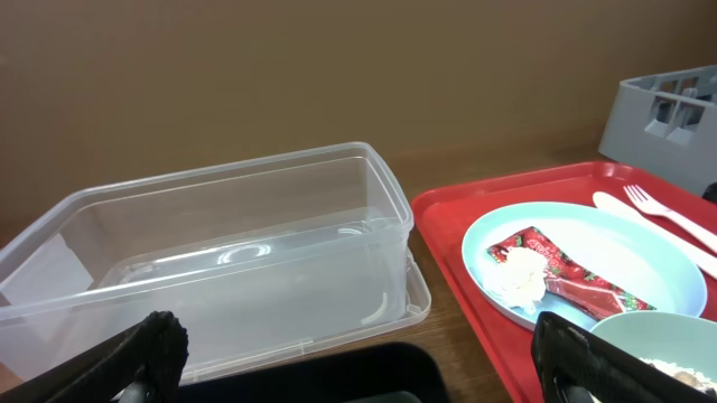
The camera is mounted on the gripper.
[request] Should someone behind the camera, looking the same way, grab the white fork @ [645, 203] with their right or left hand to avoid reaching across their body?
[reply] right
[request] Suppose a robot drags the white fork @ [645, 203] a little to the left. Relative to the image, is that toward the centre or away from the centre?
[reply] toward the centre
[request] If you pull the pale blue plate @ [616, 247] toward the centre of the photo, on which side of it are you, left or right?
[reply] left
